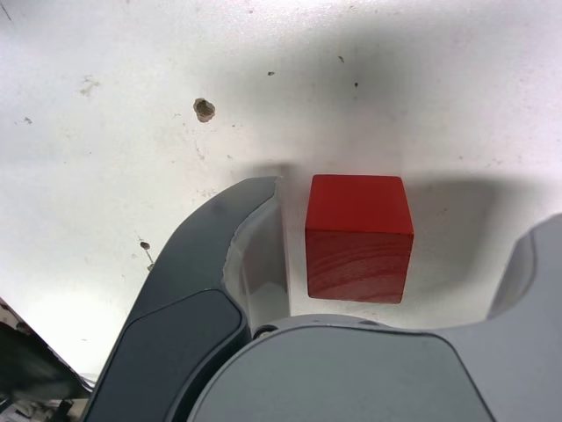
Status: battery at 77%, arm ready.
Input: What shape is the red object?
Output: It is shaped like a cube.
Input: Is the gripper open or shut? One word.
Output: Open
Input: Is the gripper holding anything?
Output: No, it isn't gripping anything, but a red block sits between its open jaws.
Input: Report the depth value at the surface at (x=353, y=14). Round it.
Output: approximately 5 inches
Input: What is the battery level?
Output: The battery is at 77%.
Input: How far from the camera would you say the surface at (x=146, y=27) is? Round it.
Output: approximately 5 inches
